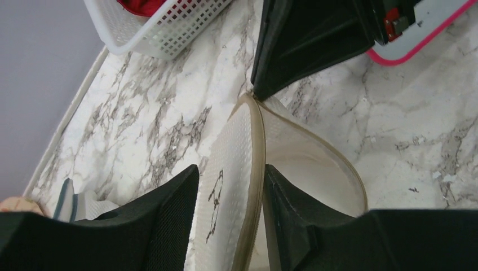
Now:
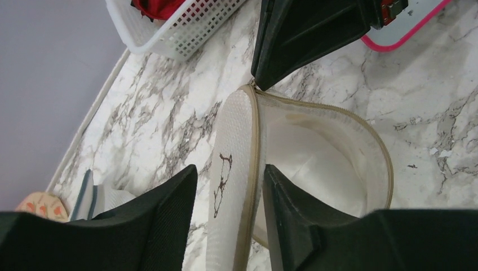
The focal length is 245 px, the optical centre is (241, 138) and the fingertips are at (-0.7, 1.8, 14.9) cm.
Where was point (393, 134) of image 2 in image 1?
[395, 154]
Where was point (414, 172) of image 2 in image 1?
[415, 196]
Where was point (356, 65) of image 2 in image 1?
[357, 75]
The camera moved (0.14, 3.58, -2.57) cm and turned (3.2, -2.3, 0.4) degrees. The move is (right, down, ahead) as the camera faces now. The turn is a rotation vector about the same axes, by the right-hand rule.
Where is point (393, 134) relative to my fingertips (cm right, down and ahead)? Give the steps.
Match in image 1: (395, 154)
Lens distortion: small
Corrected for the turn = (395, 154) rotated by (-3.2, 2.3, -0.4) degrees = (410, 167)
Shift in y = 167 - 134 = 33 px
Pixels from centre = 167 - 138 = 29 px
Depth = (focal length · move down - pixels from centre · move ahead) / shift = (245 · 3.58 - 29 · (-2.57)) / 33 = (877.1 - (-74.53)) / 33 = 951.63 / 33 = 28.8 cm
Right of the camera ≈ 18.1 cm
Down from the camera ≈ -0.5 cm
Offset = (right, down, depth) - fingertips = (18.1, -0.5, 28.8) - (-0.7, 1.8, 14.9) = (18.8, -2.3, 13.9) cm
Between the fingers? no
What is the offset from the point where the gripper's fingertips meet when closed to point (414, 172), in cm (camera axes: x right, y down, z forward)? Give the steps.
Match in image 1: (415, 196)
Lens distortion: small
Corrected for the turn = (415, 196) rotated by (-3.2, 2.3, -0.4) degrees = (434, 211)
Shift in y = 211 - 172 = 39 px
Pixels from centre = 211 - 138 = 73 px
Depth = (focal length · move down - pixels from centre · move ahead) / shift = (245 · 3.58 - 73 · (-2.57)) / 39 = (877.1 - (-187.61)) / 39 = 1064.71 / 39 = 27.3 cm
Right of the camera ≈ 19.6 cm
Down from the camera ≈ 3.8 cm
Offset = (right, down, depth) - fingertips = (19.6, 3.8, 27.3) - (-0.7, 1.8, 14.9) = (20.3, 2.0, 12.4) cm
Between the fingers? no
